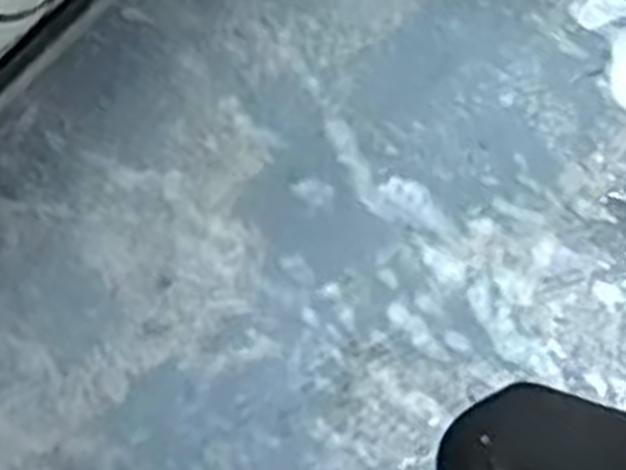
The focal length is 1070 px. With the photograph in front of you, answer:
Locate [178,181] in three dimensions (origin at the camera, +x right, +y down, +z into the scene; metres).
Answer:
(-0.157, -0.063, 1.265)

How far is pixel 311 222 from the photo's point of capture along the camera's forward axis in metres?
1.222

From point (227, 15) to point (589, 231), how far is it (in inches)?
22.81

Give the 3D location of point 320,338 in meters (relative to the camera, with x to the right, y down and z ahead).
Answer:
(0.008, 0.107, 1.124)

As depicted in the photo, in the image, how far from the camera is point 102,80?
138.2 centimetres

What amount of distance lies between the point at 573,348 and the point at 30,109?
2.369 ft

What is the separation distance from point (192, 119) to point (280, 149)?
12.2cm

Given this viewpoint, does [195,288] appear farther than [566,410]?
Yes

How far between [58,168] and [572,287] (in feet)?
2.016

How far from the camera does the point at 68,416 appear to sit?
42.47 inches

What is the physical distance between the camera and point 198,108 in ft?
4.390

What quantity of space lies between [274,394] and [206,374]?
2.84 inches

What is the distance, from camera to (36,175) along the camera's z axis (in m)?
1.287

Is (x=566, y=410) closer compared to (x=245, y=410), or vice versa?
(x=566, y=410)

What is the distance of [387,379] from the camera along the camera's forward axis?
1089 millimetres

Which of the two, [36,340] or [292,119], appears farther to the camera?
[292,119]

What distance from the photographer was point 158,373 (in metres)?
1.105

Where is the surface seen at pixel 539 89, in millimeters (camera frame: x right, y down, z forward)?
(280, -180, 1310)

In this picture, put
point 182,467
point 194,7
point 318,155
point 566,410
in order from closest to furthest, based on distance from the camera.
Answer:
point 566,410, point 182,467, point 318,155, point 194,7

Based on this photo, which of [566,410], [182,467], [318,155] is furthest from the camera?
[318,155]

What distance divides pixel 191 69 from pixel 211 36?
2.56 inches

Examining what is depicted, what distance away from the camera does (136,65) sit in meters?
1.397

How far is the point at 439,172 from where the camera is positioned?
125.3cm
